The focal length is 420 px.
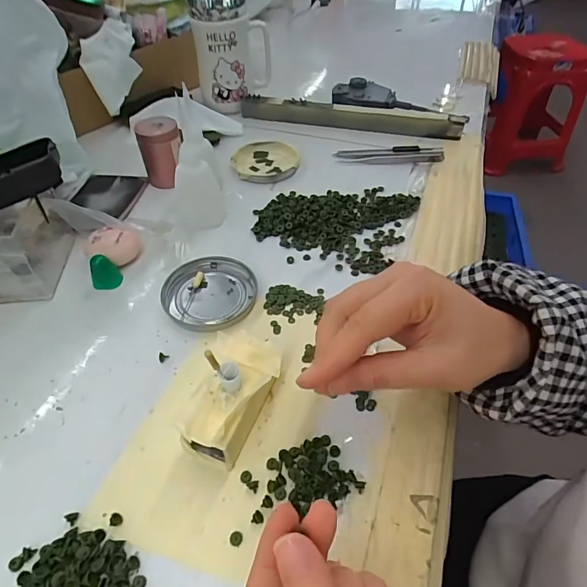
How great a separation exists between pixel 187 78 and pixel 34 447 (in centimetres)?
56.5

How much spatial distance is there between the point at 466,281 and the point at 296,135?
0.358m

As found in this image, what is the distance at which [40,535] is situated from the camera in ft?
0.774

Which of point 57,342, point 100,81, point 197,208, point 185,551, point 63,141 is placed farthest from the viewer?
point 100,81

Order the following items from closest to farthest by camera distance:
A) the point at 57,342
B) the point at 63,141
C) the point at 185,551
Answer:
1. the point at 185,551
2. the point at 57,342
3. the point at 63,141

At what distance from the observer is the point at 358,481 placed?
25.3 centimetres

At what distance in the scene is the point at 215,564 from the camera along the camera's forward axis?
226mm

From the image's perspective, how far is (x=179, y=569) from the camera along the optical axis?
0.226 m

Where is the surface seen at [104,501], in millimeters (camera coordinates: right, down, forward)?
(-113, 124, 249)

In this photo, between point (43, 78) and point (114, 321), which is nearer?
point (114, 321)

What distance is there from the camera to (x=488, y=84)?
66.2 centimetres

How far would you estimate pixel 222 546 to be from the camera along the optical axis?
0.764 feet

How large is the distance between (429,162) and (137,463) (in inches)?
17.29

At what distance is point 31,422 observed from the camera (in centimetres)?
28.3

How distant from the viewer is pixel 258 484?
0.253m

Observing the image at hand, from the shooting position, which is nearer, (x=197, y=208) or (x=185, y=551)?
(x=185, y=551)

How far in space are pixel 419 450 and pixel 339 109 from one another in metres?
0.451

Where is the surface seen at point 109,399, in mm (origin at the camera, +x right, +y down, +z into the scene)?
(-131, 75, 295)

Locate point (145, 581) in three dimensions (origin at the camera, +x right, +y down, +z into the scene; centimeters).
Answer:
(-7.9, 15.4, 22.2)

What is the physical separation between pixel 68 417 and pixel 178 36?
53.0 centimetres

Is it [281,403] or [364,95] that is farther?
[364,95]

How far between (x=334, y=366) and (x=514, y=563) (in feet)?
0.788

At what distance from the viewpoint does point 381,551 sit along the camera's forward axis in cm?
23.0
